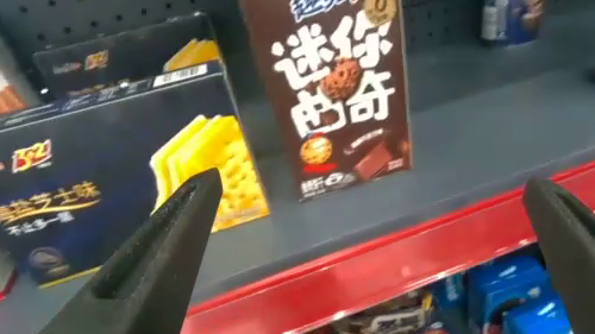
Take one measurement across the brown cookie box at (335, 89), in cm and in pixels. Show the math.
True span ≈ 9.0 cm
Edges: (268, 94), (406, 85)
Apparent span = √((406 - 268)² + (94 - 85)²) = 138 px
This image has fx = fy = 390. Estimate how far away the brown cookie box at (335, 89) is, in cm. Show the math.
Depth = focal length · true span / apparent span = 390 · 9.0 / 138 = 25.4 cm
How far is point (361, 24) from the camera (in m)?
0.23
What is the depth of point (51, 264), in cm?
25.0
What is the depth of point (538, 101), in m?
0.36
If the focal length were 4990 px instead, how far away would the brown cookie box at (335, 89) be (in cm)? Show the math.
Depth = focal length · true span / apparent span = 4990 · 9.0 / 138 = 325.4 cm
